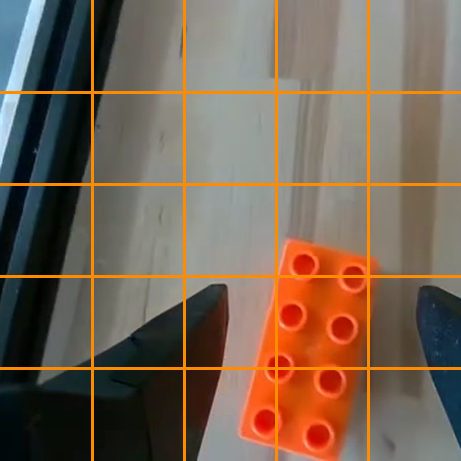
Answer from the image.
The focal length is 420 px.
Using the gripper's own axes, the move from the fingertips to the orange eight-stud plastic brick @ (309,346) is 5 mm to the left, 19 mm down and 9 mm forward.
